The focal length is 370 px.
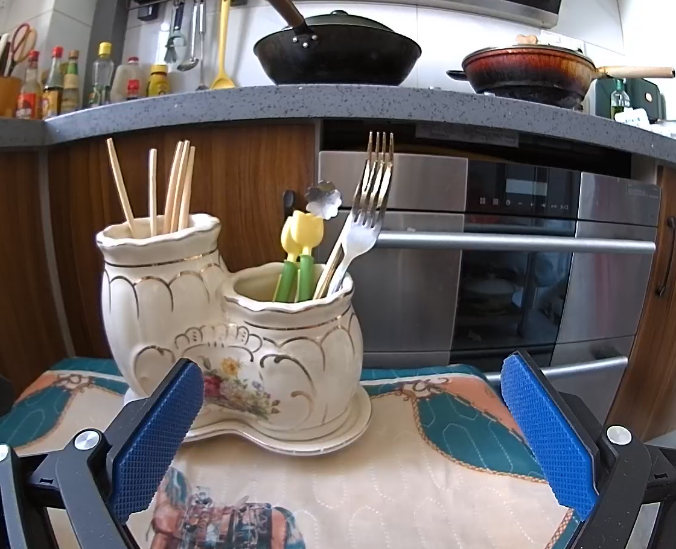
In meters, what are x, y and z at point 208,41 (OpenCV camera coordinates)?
(-0.386, -0.670, 0.879)

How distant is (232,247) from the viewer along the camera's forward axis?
50.3cm

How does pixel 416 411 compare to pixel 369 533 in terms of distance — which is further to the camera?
pixel 416 411

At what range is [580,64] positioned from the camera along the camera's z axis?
1.824 ft

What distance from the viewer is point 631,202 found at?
1.536 feet

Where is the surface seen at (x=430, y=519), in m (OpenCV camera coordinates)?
(0.052, 0.143, 0.177)

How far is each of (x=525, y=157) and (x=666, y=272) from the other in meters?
0.361

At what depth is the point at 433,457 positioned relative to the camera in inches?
8.94

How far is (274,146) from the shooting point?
1.523ft

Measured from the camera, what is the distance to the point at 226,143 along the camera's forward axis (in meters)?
0.462

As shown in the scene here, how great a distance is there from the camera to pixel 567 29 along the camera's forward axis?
851 millimetres

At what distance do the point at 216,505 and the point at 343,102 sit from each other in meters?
0.428

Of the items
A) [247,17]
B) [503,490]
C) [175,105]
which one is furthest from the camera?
[247,17]

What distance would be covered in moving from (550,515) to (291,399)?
0.571 feet

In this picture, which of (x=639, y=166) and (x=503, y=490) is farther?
(x=639, y=166)

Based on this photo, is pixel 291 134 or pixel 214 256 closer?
pixel 214 256

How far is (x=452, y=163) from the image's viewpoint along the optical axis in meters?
0.465

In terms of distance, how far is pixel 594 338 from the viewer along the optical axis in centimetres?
53.7

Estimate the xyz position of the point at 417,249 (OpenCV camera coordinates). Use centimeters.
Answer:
(10.9, -3.4, 49.7)

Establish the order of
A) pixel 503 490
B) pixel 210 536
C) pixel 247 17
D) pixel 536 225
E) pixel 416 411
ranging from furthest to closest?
pixel 247 17 > pixel 536 225 > pixel 416 411 > pixel 503 490 > pixel 210 536

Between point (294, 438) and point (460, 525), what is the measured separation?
0.383ft

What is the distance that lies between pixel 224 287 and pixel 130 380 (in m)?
0.091

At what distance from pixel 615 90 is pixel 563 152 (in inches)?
19.84
